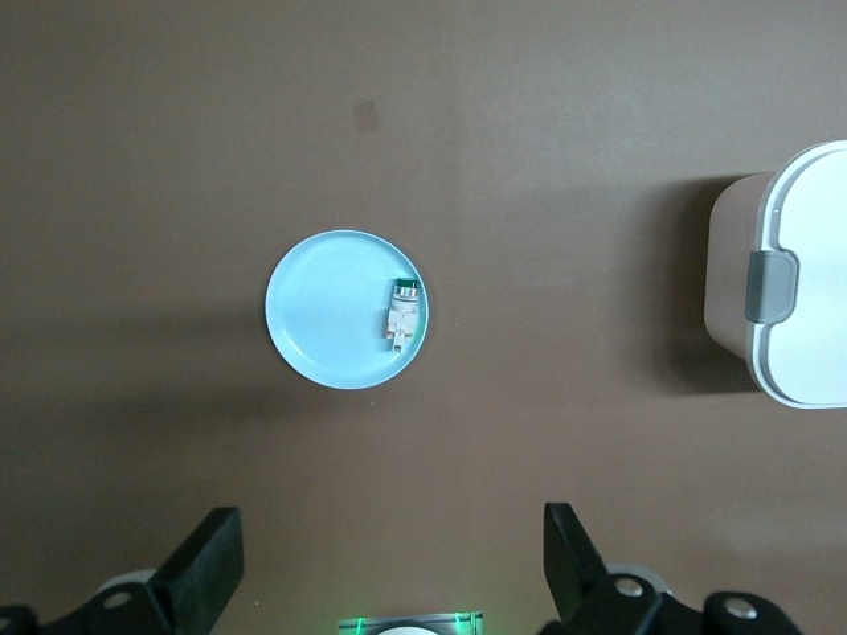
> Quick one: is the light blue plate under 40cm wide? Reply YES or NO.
YES
